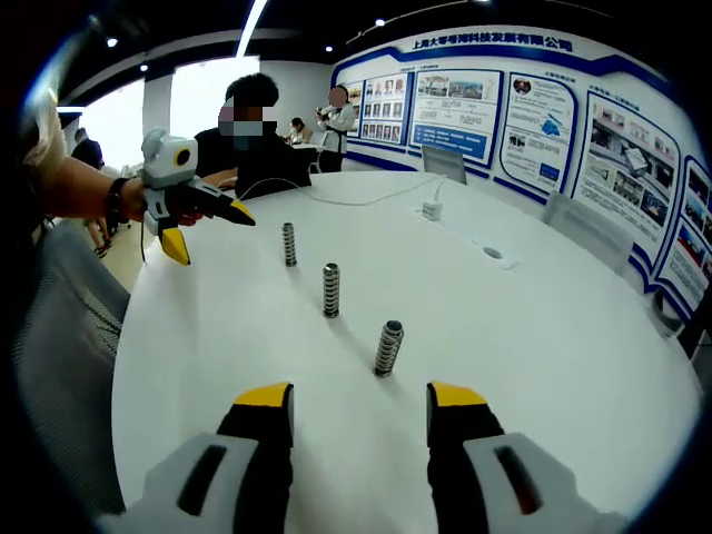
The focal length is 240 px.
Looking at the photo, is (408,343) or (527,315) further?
(527,315)

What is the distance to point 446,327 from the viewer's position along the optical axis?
0.234m

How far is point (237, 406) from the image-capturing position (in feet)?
0.251

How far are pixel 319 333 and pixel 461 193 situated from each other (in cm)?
81.3

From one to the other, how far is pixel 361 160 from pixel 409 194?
10.903 feet

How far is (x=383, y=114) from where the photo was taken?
9.062ft

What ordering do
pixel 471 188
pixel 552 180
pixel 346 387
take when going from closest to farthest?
pixel 346 387, pixel 471 188, pixel 552 180

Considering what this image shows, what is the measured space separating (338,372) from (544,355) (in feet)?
0.767

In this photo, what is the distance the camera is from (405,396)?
0.549 ft

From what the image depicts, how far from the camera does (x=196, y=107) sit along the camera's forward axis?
7.996ft

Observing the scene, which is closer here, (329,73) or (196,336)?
(196,336)

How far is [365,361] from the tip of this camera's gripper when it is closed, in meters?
0.070

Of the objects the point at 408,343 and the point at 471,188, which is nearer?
the point at 408,343

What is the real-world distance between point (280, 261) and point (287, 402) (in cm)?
24.8

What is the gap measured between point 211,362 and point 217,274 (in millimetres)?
144

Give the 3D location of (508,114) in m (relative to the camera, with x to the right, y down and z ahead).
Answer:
(1.315, -1.429, 1.399)

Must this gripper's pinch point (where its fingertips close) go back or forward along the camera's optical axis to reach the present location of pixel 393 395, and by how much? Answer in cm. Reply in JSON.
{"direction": "forward", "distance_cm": 4.2}

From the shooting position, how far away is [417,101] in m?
2.202

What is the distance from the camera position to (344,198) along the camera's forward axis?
56.9cm

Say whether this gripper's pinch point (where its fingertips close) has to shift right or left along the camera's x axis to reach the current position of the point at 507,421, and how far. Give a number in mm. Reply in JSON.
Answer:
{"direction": "right", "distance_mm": 121}

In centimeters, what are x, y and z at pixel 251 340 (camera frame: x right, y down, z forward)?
(-10.2, 6.2, 19.7)

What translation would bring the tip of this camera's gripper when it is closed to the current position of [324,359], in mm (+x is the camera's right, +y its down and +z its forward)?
(-36, 12, 66)

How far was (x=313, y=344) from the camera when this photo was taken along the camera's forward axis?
20.4cm

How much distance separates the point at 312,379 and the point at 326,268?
0.097 metres

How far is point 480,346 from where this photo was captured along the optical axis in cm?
21.4

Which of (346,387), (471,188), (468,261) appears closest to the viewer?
(346,387)

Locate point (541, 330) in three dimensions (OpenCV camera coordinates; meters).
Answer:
(0.235, 0.073, 0.233)
